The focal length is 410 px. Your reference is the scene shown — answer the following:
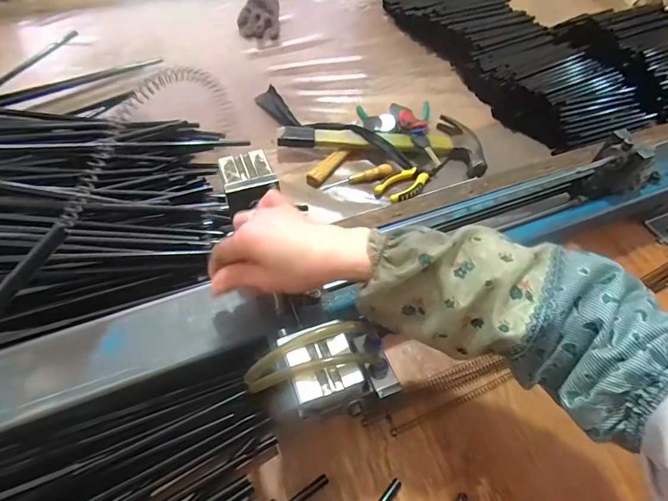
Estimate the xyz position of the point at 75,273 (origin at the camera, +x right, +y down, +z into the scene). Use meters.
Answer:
(-0.274, 0.025, 0.433)

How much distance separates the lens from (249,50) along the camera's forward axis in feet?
2.870

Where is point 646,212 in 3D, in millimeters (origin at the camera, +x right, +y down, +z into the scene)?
(459, -55, 600)

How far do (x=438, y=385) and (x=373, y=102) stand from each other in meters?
0.540

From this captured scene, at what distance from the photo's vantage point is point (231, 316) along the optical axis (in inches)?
16.08

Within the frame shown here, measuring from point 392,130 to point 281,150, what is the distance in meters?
0.192

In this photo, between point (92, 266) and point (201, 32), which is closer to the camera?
point (92, 266)

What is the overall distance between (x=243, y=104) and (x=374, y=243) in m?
0.551

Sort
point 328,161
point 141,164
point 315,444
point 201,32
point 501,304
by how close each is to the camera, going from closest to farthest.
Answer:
point 501,304, point 315,444, point 141,164, point 328,161, point 201,32

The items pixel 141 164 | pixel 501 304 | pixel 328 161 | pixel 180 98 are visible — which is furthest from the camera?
pixel 180 98

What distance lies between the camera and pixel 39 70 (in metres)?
0.775

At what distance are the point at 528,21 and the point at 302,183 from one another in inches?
25.65

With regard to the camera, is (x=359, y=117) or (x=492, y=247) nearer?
(x=492, y=247)

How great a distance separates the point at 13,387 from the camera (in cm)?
36.6

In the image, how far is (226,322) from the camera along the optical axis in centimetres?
40.8

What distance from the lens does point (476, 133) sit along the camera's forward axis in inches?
28.27

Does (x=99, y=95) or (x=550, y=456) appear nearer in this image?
(x=550, y=456)

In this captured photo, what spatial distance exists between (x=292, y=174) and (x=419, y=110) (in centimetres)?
27.9

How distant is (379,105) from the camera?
30.62 inches

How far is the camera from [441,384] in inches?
18.37

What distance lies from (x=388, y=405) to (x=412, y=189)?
32.4 centimetres

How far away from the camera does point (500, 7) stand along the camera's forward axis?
2.983 ft

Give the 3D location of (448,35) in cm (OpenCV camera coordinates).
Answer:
(23.4, -43.9, 83.5)
